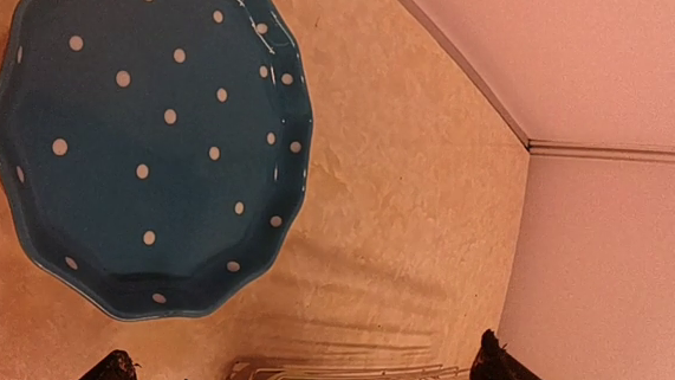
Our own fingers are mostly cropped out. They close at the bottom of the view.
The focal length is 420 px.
1. Gripper-frame vertical error to the blue plate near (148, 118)? I need it in inches. Number only. Use signs: + is down.
-0.8
2. Lateral shift needed to align the end effector with the blue plate? I need it in inches. Number only. Use signs: + is left.
3.0
3. Estimate how much forward motion is left before the fingertips draw level with the blue plate. I need it in inches. Number only.
5.0
